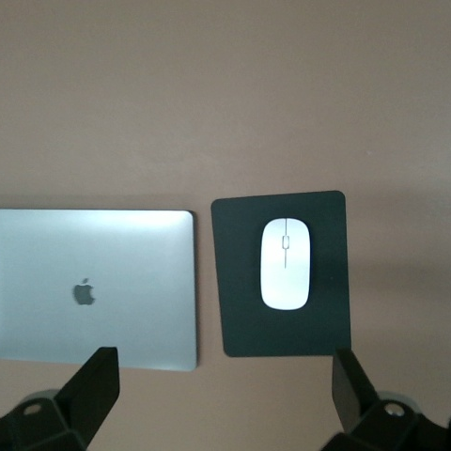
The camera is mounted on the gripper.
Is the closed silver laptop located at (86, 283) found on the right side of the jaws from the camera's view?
no
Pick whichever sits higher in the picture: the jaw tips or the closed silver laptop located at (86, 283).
the closed silver laptop located at (86, 283)
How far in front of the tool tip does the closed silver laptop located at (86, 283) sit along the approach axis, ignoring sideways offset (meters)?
0.312 meters
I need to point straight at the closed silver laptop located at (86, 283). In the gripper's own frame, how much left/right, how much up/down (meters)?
left: 0.203 meters, down: 0.036 meters
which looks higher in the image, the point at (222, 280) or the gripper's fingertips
the point at (222, 280)
